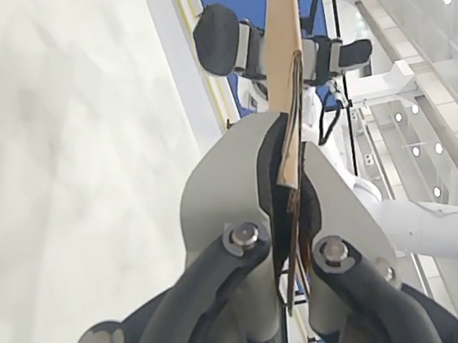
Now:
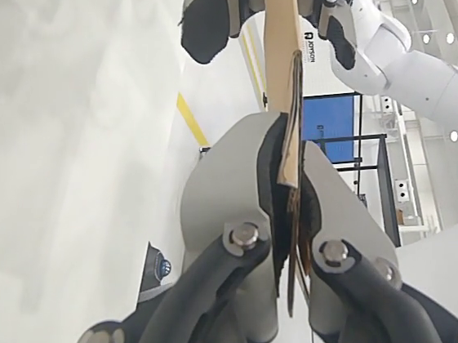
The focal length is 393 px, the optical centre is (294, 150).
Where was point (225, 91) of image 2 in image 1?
hidden
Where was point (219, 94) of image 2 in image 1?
hidden
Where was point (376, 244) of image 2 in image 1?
on the gripper
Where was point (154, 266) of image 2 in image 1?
out of view
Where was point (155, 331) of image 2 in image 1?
on the gripper
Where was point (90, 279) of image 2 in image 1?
out of view
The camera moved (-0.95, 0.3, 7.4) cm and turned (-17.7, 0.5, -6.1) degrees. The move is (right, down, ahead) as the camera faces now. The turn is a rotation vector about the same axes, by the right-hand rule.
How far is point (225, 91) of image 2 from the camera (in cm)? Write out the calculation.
In image 1: hidden, so can't triangulate
Depth by eye ≈ 296.4 cm
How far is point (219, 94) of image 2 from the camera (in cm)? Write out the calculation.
In image 1: hidden, so can't triangulate
Depth by eye ≈ 279.2 cm
